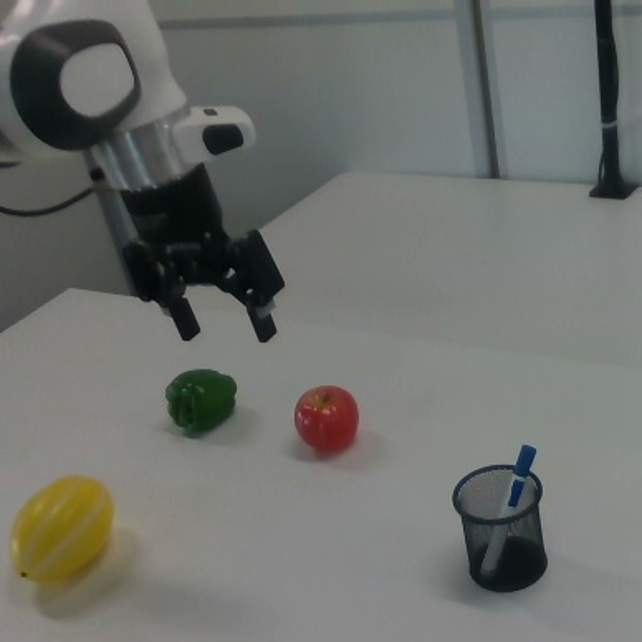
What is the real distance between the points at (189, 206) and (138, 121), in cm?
8.1
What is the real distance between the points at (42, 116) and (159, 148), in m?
0.119
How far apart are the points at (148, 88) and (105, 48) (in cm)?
6.6
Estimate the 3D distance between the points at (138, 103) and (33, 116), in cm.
10.5
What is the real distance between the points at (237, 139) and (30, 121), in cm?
18.1
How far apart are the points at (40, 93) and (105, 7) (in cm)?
10.2
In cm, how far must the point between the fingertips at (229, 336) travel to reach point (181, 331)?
4.8
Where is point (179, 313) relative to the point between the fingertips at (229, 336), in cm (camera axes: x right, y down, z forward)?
-4.7, -2.2, 0.2
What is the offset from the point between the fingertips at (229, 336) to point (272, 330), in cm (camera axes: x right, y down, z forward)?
4.7, -0.4, -3.1
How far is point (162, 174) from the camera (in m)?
0.823
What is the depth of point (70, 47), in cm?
70.6
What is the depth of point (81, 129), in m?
0.729
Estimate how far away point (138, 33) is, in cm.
77.9
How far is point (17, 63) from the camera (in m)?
0.690
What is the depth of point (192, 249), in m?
0.885
